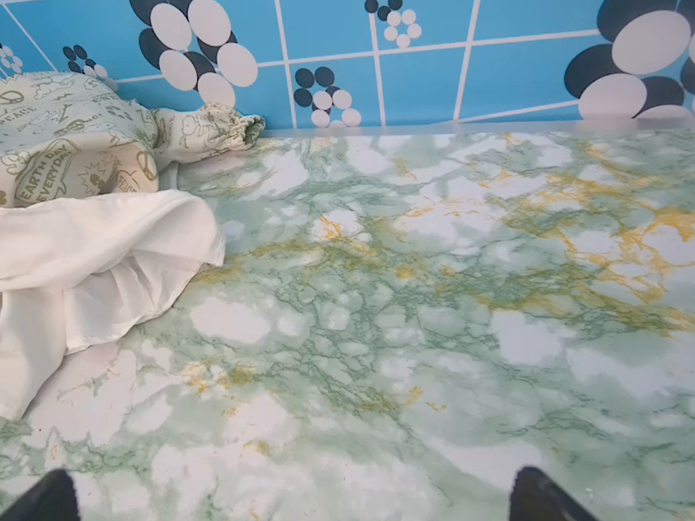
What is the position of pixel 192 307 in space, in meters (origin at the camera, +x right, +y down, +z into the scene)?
(-0.147, 0.041, 0.412)

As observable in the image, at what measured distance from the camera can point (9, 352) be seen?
360mm

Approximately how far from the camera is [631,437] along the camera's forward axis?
299 millimetres

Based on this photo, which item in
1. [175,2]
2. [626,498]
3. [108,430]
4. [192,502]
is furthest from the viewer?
[175,2]

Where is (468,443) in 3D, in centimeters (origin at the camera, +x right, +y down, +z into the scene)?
(7.6, 11.0, 31.1)

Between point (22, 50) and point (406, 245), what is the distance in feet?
2.047

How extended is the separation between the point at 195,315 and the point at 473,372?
0.787 feet

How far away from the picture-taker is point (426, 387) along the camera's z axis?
0.336 m

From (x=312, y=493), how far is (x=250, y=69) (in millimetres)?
448

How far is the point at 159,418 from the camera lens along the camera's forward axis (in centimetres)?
35.4

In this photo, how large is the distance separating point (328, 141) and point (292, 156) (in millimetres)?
45

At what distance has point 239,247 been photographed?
448 mm

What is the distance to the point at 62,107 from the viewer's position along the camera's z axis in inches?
18.74

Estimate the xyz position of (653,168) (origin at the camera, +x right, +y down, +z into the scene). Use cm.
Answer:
(25.5, -7.5, 41.6)

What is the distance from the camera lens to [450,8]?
0.443 m

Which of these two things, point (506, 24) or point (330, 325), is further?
point (506, 24)

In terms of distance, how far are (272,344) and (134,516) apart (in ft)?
0.503

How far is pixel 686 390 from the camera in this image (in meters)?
0.310

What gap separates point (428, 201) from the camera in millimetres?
438

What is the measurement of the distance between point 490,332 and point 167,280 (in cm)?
28.2

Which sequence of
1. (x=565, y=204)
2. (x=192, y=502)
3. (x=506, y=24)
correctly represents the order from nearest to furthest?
(x=192, y=502) → (x=565, y=204) → (x=506, y=24)

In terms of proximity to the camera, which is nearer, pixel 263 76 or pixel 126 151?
pixel 126 151

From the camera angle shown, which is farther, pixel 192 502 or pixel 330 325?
pixel 330 325
